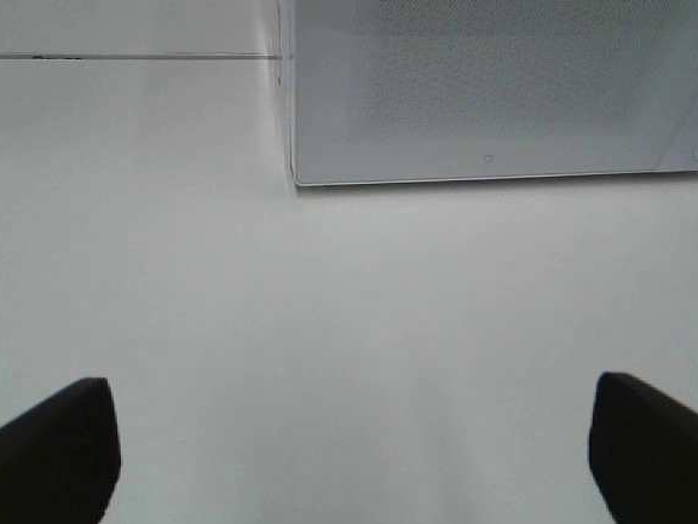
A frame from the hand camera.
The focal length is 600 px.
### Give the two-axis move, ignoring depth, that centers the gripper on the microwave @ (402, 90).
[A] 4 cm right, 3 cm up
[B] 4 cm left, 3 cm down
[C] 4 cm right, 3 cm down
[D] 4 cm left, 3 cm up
[A]

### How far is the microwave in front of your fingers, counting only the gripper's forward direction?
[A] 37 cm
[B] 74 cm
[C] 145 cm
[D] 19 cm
[A]

